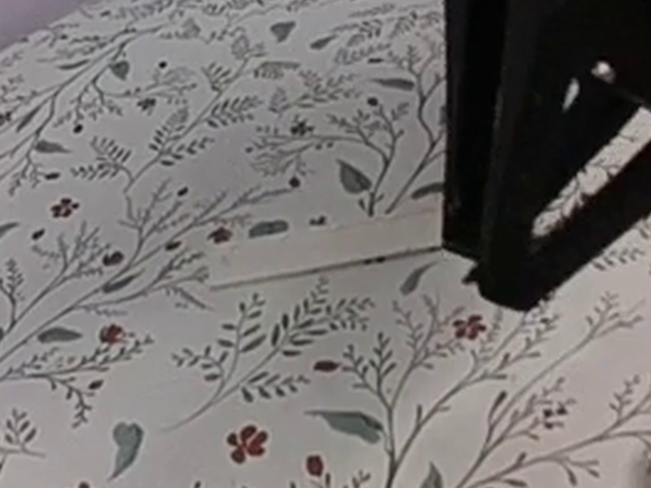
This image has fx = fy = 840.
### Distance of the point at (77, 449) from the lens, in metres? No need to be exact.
About 0.33 metres.

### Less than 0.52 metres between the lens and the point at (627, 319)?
Yes.

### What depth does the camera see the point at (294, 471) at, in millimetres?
About 309 millimetres.

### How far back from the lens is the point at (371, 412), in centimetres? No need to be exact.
About 32 centimetres.

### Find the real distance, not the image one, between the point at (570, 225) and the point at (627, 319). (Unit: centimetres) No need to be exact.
About 16 centimetres.

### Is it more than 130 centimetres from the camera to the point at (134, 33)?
No.

